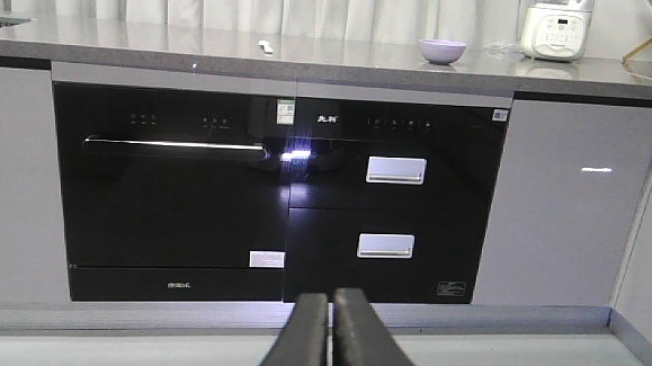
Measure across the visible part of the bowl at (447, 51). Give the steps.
Actual span ~ 11.1 cm
Endpoints: (421, 51), (463, 51)
Span in the image = 463 - 421 = 42 px
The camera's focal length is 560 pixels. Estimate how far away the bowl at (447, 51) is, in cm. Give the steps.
Depth = focal length * actual span / span in the image = 560 * 11.1 / 42 = 148.0 cm
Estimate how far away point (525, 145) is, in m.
1.547
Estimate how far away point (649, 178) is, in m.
1.631
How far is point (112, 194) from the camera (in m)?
1.450
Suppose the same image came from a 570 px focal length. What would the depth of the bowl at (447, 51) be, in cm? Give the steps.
Depth = focal length * actual span / span in the image = 570 * 11.1 / 42 = 150.6 cm
